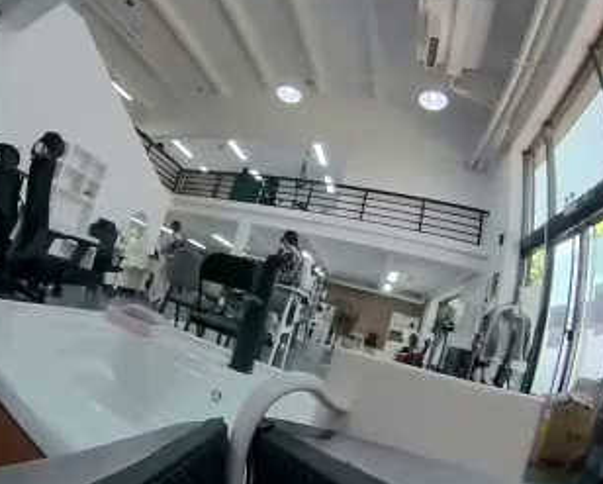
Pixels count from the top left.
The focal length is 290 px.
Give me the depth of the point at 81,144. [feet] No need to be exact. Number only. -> 10
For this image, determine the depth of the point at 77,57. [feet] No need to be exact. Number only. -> 9
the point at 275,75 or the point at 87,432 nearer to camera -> point at 87,432
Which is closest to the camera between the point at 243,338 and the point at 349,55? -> point at 243,338
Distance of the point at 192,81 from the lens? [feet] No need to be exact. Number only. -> 22
